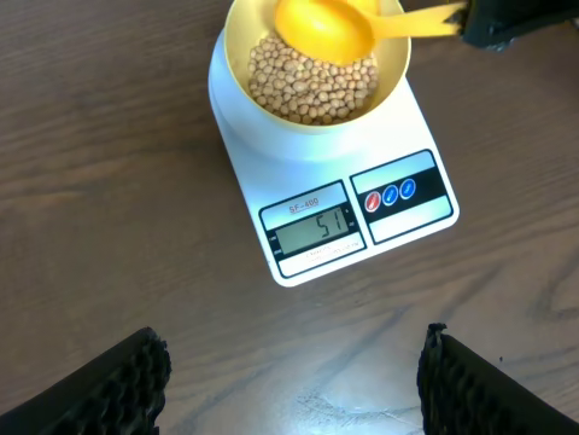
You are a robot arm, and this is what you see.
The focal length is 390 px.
| sensor-to-spot at pixel column 354, row 404 distance | 28.8 cm |
| sensor-to-spot at pixel column 463, row 404 distance | 7.5 cm |
| sensor-to-spot at pixel column 355, row 394 distance | 28.9 cm |
| sensor-to-spot at pixel column 456, row 376 distance | 7.8 cm |
| sensor-to-spot at pixel column 465, row 99 distance | 32.8 cm |
| sensor-to-spot at pixel column 46, row 22 distance | 34.0 cm |
| the spot at pixel column 187, row 50 observed depth | 33.5 cm |
| the spot at pixel column 354, row 404 ↔ the spot at pixel column 465, row 99 distance | 26.2 cm |
